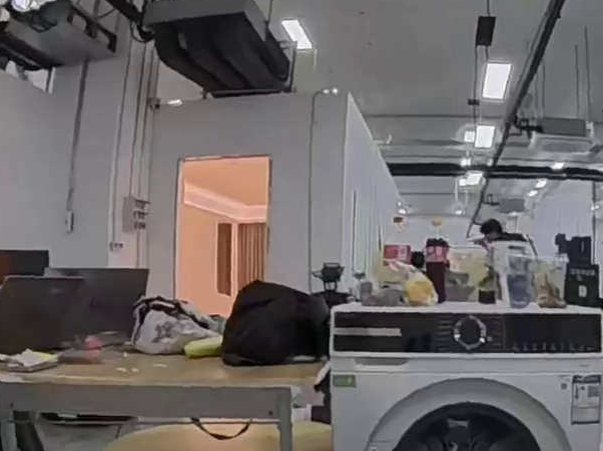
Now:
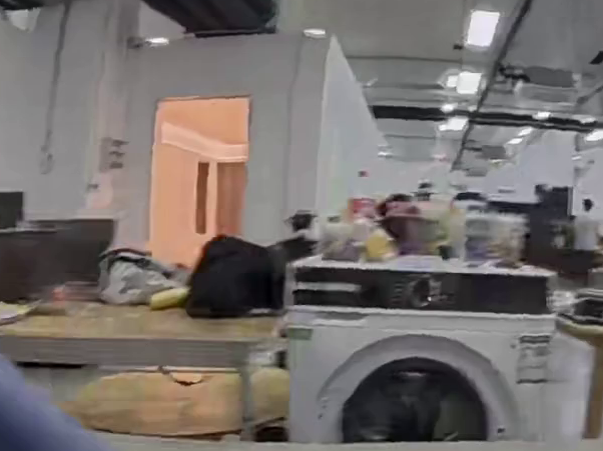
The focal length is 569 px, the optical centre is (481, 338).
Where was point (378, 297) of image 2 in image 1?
[422, 341]
